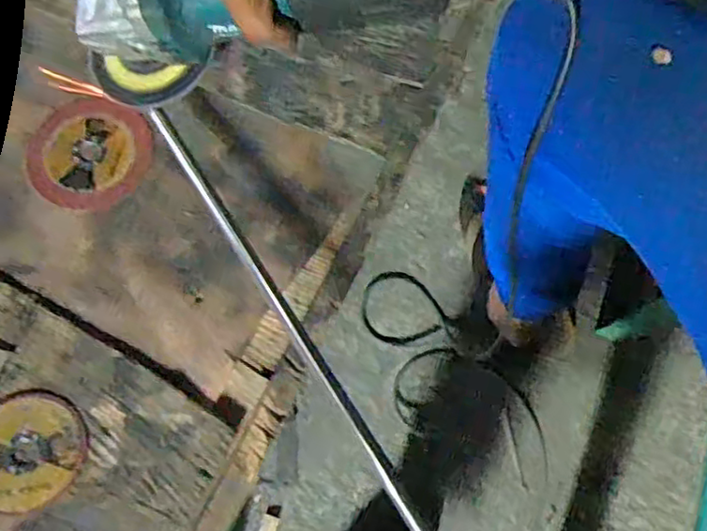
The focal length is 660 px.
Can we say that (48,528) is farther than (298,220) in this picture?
No

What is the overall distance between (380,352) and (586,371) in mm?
258

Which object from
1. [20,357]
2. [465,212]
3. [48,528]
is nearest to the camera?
[48,528]

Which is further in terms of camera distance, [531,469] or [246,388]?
[531,469]

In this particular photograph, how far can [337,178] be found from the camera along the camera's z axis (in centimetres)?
49.0

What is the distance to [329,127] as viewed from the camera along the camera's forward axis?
1.637ft

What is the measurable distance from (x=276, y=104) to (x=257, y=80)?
0.03m

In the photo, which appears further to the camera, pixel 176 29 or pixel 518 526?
pixel 518 526

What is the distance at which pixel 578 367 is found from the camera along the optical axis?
82.8 centimetres

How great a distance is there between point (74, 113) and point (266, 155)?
150 mm

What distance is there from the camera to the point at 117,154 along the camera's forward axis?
1.625 ft

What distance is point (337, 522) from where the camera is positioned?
0.78 metres

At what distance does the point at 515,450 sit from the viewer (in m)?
0.81

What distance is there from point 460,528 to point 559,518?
0.387 ft

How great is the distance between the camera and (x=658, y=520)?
0.78 meters

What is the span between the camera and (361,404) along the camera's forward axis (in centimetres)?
81.9

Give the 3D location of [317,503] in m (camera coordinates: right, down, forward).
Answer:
(-0.043, 0.282, 0.787)

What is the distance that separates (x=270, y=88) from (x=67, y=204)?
0.570 ft

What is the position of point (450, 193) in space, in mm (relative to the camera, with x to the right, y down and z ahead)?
(131, -97, 898)

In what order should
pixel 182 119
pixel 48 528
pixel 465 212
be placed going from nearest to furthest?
pixel 48 528, pixel 182 119, pixel 465 212

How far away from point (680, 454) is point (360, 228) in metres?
0.56

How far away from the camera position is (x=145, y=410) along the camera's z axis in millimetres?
429

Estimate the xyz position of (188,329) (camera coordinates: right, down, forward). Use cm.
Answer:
(-11.3, 4.4, 45.3)
